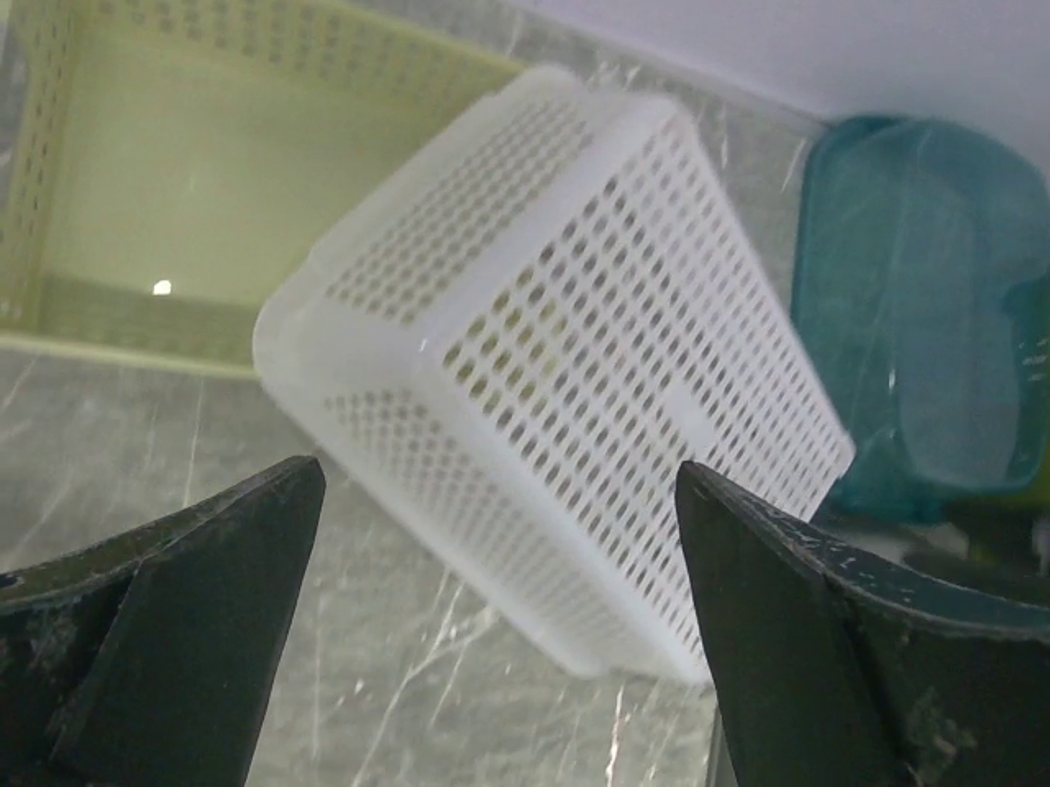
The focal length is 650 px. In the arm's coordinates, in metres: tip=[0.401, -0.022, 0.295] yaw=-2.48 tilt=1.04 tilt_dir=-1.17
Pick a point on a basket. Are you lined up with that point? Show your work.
Basket: at (187, 140)
Spot straight below the gripper: (356, 474)
Error right in the picture ≈ -0.108 m
Error up in the picture ≈ 0.203 m
Picture right, in the arm's axes = (cos(yaw), sin(yaw)) = (cos(-2.48), sin(-2.48)) = (-0.789, -0.614)
Picture up, in the arm's axes = (-sin(yaw), cos(yaw)) = (0.614, -0.789)
Move = error right × picture right + error up × picture up = -0.108 × (-0.789, -0.614) + 0.203 × (0.614, -0.789) = (0.210, -0.094) m
Target = tip + move = (0.401, -0.022) + (0.210, -0.094) = (0.611, -0.116) m
Length of the move = √(0.210² + (-0.094)²) = 0.230 m
Lined up (within 0.02 m)? 0.230 ≥ 0.02, so no
